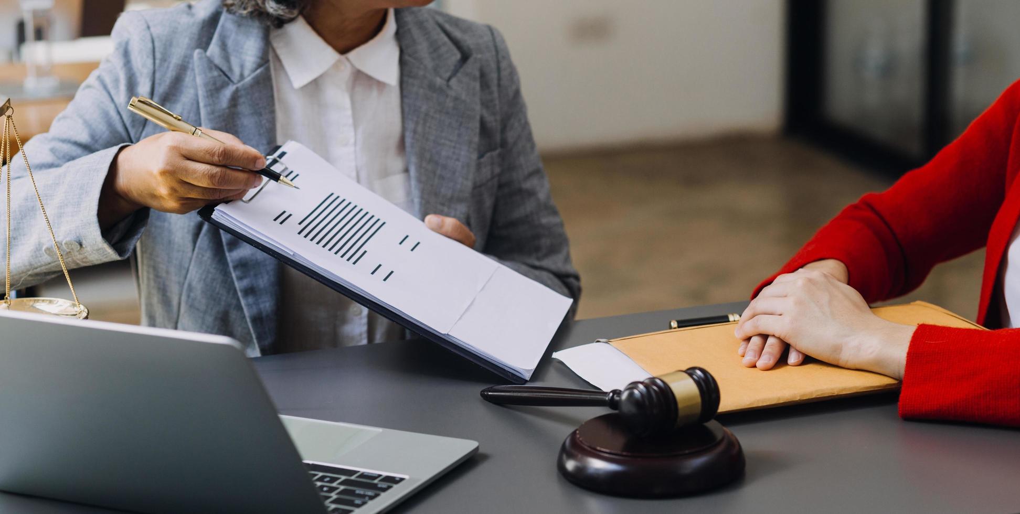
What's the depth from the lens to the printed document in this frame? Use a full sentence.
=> The range from the camera to the printed document is 1202 millimetres.
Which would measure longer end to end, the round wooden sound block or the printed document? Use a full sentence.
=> Of the two objects, the round wooden sound block and the printed document, the larger is the printed document.
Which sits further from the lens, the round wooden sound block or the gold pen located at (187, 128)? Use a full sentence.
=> Between the gold pen located at (187, 128) and the round wooden sound block, the greater distance from the camera belongs to the gold pen.
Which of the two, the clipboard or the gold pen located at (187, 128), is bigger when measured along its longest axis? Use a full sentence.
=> In reality, between the clipboard and the gold pen located at (187, 128), the bigger object is the clipboard.
